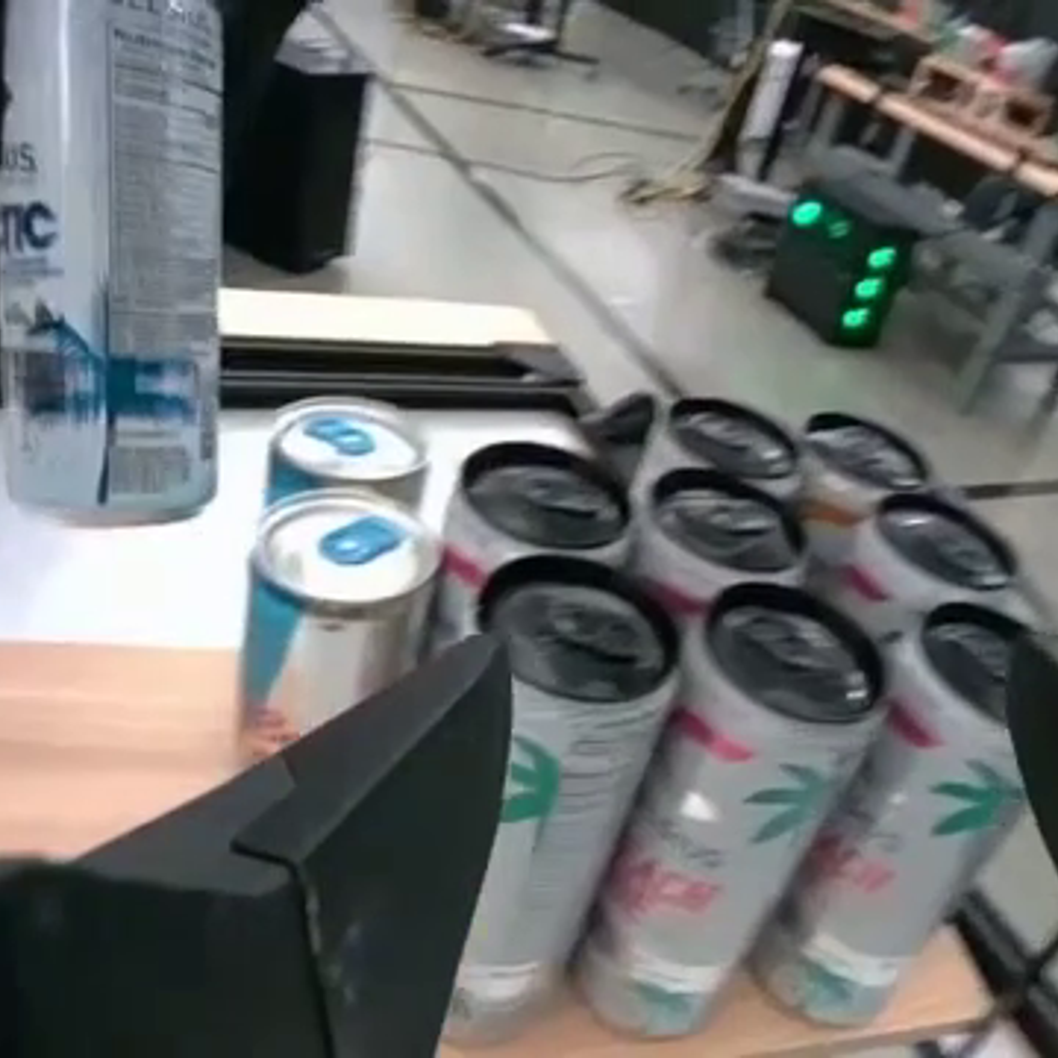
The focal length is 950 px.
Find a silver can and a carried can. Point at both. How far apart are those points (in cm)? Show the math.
Silver can: pixel (345, 556), depth: about 27.0 cm
Carried can: pixel (119, 63), depth: about 25.1 cm
Difference in the image plane: about 14.3 cm
Depth difference = 27.0 - 25.1 = 1.9 cm
Straight-line distance = sqrt(difference in the image plane^2 + depth difference^2) = sqrt(14.3^2 + 1.9^2) = 14.4 cm
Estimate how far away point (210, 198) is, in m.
0.274
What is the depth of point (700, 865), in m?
0.264
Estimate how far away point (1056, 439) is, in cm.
338.3
